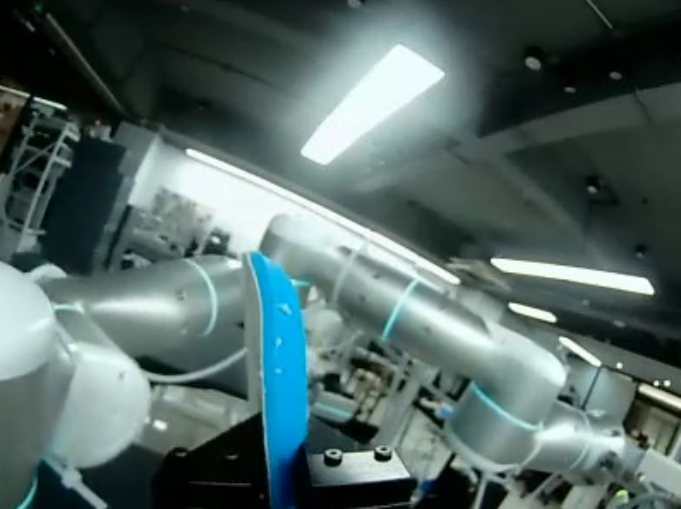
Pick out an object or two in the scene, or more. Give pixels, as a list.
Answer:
- insole (275,436)

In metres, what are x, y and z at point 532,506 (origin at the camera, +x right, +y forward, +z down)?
(2.271, 2.852, 2.621)

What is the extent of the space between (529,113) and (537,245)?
248.3 cm

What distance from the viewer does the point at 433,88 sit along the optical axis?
263.5 cm

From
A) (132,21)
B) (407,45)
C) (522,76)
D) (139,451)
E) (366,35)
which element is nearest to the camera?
(139,451)

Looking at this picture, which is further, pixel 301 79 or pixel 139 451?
pixel 301 79

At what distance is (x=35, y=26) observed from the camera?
2.178 meters

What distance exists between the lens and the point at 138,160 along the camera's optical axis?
14.198 feet

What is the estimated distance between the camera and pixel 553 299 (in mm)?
5091

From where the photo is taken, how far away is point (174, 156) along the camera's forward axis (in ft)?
14.817

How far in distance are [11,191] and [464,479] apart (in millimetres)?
4844

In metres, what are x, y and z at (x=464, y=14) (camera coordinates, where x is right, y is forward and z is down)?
(0.842, 1.834, -1.516)

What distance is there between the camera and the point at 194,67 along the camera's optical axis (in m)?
3.492

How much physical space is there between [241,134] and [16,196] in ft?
9.907

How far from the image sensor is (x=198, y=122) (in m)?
4.518

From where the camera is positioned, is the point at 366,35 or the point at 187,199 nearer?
the point at 366,35

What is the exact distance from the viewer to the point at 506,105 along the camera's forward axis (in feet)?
7.815

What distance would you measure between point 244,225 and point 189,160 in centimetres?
122.7
